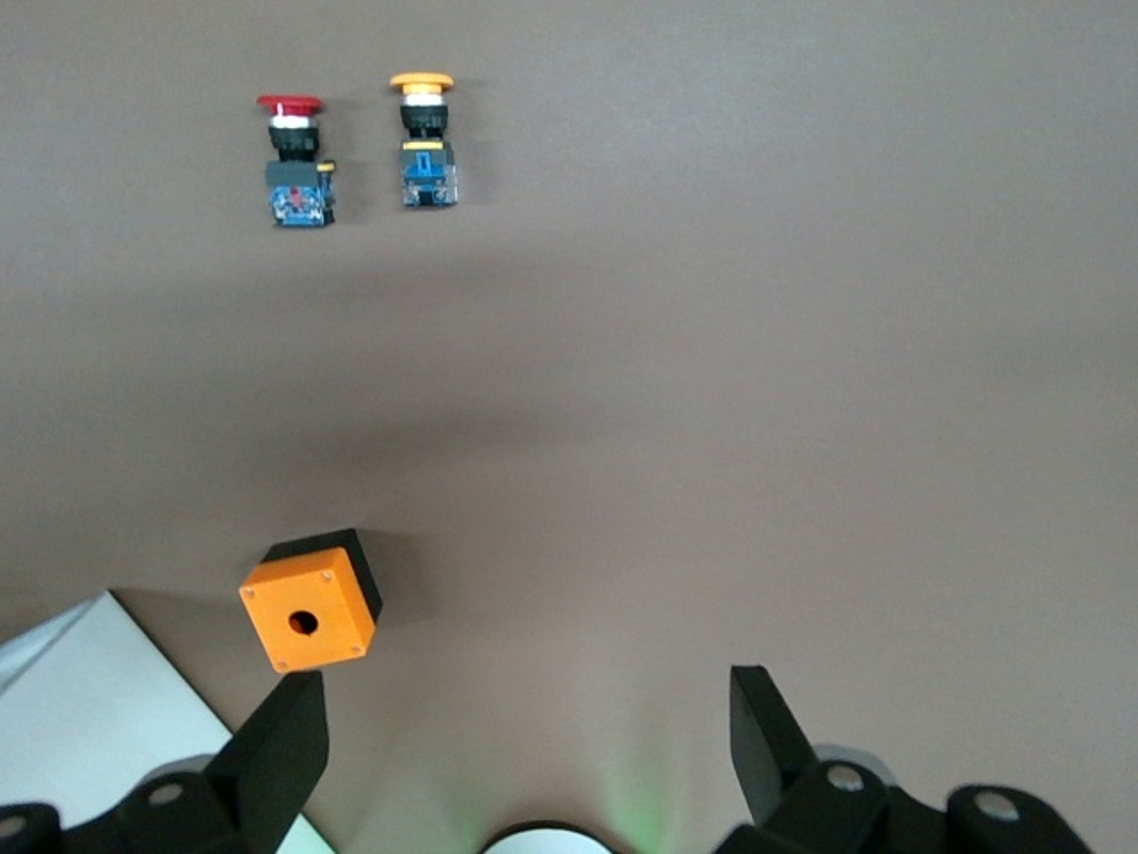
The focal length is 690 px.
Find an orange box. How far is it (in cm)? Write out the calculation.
Position in the image: (310, 596)
Endpoints: (249, 617), (376, 587)
Apparent size = sqrt((376 - 249)^2 + (617 - 587)^2) = 130 px
Physical size ≈ 9.3 cm
Distance from the camera = focal length * physical size / apparent size = 690 * 9.3 / 130 = 49.4 cm
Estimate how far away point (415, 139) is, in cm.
42.1
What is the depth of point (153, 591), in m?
0.56
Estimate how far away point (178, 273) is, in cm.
47.2
